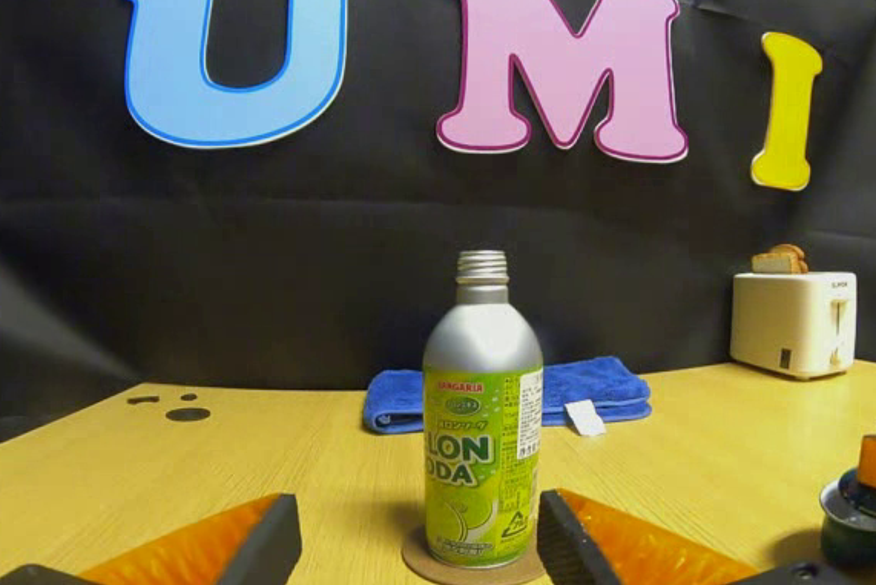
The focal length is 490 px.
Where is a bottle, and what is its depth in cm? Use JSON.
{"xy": [484, 347], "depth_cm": 22.6}
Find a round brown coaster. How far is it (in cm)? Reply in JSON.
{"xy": [511, 575], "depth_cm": 22.6}
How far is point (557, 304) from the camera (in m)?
0.615
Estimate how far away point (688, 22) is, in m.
0.567
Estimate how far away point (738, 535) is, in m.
0.225
